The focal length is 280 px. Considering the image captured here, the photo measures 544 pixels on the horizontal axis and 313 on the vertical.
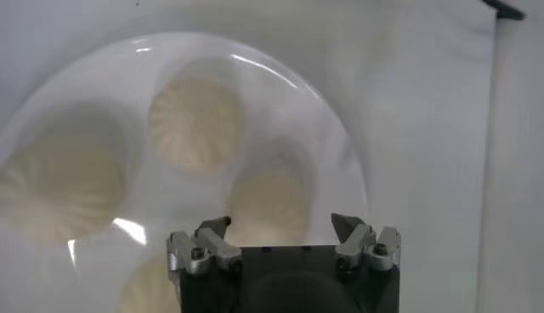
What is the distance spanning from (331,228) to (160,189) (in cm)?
17.1

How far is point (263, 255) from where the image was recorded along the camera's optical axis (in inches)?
6.16

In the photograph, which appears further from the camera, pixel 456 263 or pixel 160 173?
pixel 456 263

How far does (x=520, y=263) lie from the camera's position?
1.041ft

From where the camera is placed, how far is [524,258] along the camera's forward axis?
317mm

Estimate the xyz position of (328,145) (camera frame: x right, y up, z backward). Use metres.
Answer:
(0.054, 0.014, -0.286)

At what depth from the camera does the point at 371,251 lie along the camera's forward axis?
0.15 m

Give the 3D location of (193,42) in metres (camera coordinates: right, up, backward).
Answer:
(-0.074, 0.105, -0.253)

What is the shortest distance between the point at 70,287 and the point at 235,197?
0.16 m

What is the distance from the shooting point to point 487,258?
13.01 inches

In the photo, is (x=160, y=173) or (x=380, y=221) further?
(x=380, y=221)

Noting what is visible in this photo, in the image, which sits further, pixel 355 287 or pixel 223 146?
pixel 223 146

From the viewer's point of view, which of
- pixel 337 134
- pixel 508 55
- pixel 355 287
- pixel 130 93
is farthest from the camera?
pixel 508 55

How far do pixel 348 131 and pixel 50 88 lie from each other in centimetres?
27.2

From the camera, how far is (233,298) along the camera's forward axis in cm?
12.3

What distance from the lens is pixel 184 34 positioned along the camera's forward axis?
0.25 metres

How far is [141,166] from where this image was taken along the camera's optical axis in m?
0.26

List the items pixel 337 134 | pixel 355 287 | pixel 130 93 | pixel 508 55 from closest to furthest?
pixel 355 287 → pixel 130 93 → pixel 337 134 → pixel 508 55

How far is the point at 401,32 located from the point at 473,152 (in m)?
0.17

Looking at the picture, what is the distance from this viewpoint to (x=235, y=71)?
26.8cm

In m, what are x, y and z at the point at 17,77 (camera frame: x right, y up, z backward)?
(-0.225, 0.071, -0.244)

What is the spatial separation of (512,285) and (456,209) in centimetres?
10.3

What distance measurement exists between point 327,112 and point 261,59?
0.08 metres
